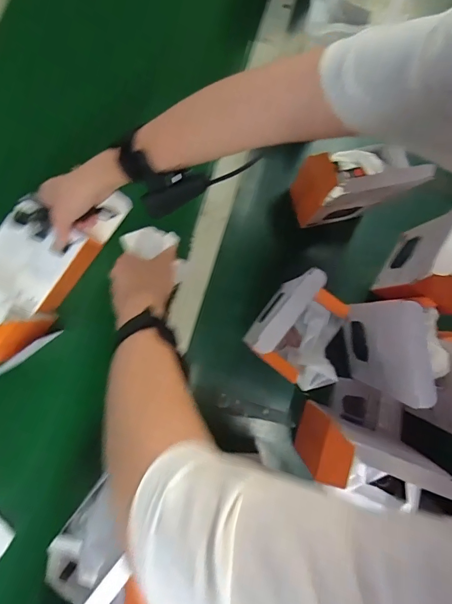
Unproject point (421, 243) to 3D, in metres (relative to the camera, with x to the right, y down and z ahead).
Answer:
(0.233, -0.076, 0.460)

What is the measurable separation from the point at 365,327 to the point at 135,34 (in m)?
0.706

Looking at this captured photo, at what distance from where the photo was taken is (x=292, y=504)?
0.173 m

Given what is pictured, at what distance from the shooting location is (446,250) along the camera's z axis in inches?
14.77

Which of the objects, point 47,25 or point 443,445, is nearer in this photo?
point 443,445

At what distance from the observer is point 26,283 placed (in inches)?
18.43

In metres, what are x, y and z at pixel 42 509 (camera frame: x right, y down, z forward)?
(-0.234, 0.252, 0.540)

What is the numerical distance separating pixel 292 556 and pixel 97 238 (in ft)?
1.497

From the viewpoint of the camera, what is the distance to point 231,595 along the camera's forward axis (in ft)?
0.511

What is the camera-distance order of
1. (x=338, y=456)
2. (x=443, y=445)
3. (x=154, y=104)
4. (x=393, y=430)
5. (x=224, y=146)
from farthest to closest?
(x=154, y=104) > (x=393, y=430) > (x=443, y=445) > (x=338, y=456) > (x=224, y=146)

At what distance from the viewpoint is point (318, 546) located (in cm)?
15.3

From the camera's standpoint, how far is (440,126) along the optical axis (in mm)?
216

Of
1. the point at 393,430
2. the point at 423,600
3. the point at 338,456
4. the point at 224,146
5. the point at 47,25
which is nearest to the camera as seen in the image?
the point at 423,600

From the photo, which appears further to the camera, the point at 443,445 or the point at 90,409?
the point at 90,409

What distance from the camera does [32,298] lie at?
18.47 inches

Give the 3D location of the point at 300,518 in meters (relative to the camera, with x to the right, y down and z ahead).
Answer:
(0.028, 0.079, 0.165)

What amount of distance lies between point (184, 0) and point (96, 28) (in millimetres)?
223

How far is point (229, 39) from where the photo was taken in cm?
66.6

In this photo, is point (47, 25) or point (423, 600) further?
point (47, 25)

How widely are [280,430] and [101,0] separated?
31.86 inches

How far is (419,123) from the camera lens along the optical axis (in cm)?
22.1

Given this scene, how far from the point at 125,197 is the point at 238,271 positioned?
0.624 ft

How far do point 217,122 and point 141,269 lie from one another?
195mm
